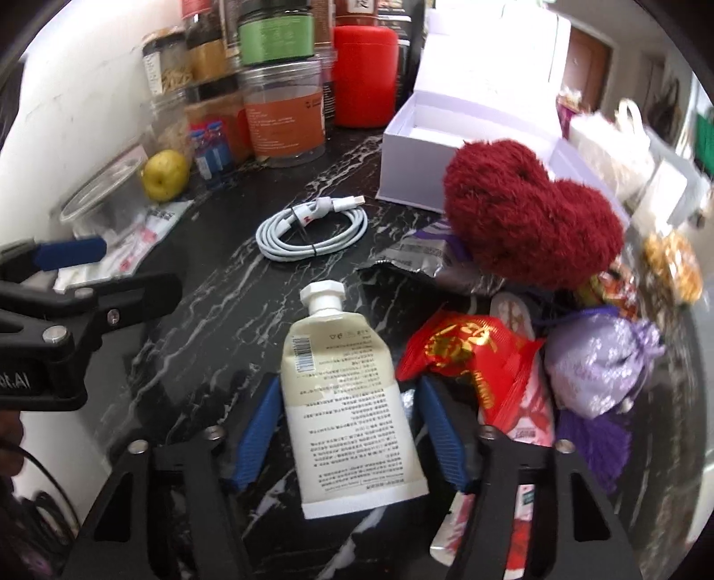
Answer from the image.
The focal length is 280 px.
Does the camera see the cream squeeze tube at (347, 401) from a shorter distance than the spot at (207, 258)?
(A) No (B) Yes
(B)
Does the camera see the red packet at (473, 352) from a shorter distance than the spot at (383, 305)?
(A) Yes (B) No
(A)
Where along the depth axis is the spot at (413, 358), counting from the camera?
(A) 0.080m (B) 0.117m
(B)
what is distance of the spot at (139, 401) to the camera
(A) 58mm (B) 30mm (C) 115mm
(C)
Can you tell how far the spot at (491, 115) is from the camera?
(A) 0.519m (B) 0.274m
(B)
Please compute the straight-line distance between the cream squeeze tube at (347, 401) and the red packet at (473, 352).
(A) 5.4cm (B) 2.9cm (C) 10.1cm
(A)
